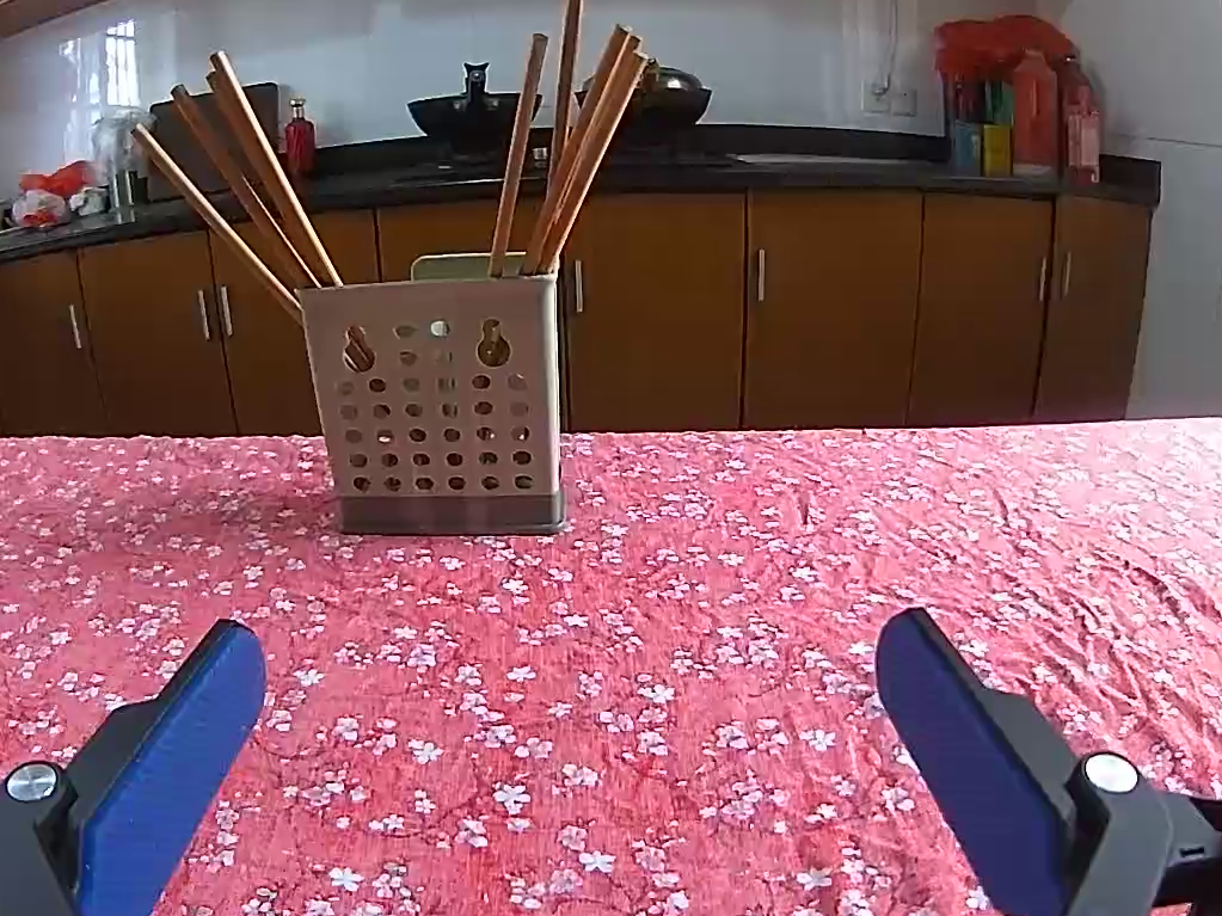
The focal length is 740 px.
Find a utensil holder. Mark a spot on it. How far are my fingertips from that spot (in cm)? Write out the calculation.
Where the fingertips would meet: pixel (579, 614), depth ~ 12.9 cm
Utensil holder: pixel (443, 435), depth ~ 38.6 cm
Ahead = object depth - fingertip depth = 38.6 - 12.9 = 25.7 cm
Right of the fingertips ~ -6.9 cm
Down from the fingertips ~ -2.4 cm
Distance = sqrt(ahead**2 + right**2 + down**2) = sqrt(25.7**2 + (-6.9)**2 + (-2.4)**2) = 26.7 cm
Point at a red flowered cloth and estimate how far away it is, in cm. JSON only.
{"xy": [576, 855], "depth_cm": 20.7}
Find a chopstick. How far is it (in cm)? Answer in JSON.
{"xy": [204, 208], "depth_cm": 33.2}
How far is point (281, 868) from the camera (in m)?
0.195
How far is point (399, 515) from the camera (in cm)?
40.5
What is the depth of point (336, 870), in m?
0.197
